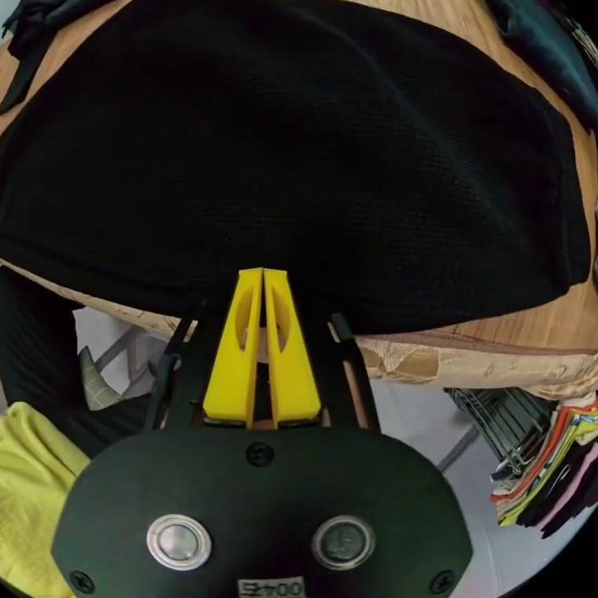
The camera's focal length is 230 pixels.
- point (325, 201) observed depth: 6.2 in.
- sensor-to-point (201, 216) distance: 6.3 in.
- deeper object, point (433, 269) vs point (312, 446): Point (433, 269).
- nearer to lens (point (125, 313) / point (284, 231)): Point (284, 231).
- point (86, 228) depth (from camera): 6.3 in.
